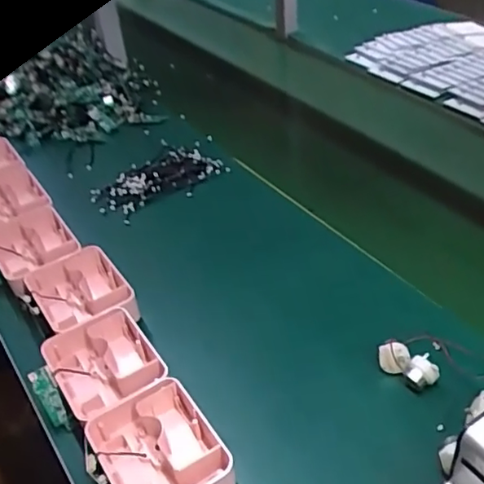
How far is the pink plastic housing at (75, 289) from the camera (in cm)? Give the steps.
Endpoints: (43, 315), (125, 278)
Physical span ≈ 11.0 cm
Apparent span = sqrt((125 - 43)^2 + (315 - 278)^2) = 90 px
Focal length ≈ 580 px
Depth = focal length * physical span / apparent span = 580 * 11.0 / 90 = 70.9 cm
